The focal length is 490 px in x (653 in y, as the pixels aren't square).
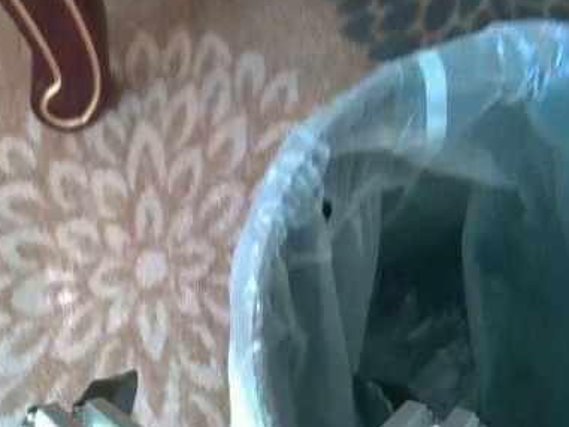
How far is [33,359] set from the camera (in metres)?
0.478

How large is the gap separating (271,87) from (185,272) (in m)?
0.197

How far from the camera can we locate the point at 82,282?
0.505 metres

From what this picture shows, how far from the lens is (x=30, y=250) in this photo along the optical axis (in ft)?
1.692

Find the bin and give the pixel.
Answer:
[484,296]

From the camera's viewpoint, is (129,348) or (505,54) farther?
(129,348)

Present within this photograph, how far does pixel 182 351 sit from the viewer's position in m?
0.483

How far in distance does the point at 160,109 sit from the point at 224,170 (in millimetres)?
104

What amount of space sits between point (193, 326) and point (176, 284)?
40mm

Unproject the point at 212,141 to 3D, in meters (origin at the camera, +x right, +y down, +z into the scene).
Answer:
(-0.085, -0.064, 0.562)

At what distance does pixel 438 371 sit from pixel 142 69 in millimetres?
422

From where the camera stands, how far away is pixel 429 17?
0.615 m

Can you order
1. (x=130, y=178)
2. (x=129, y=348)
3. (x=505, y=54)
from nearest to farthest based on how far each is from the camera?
(x=505, y=54) → (x=129, y=348) → (x=130, y=178)

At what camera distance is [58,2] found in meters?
0.448

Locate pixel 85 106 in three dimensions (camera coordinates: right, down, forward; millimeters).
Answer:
(-235, -96, 551)

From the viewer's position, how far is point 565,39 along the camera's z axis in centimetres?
25.1

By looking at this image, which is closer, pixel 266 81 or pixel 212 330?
pixel 212 330

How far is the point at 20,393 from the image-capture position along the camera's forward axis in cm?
46.7
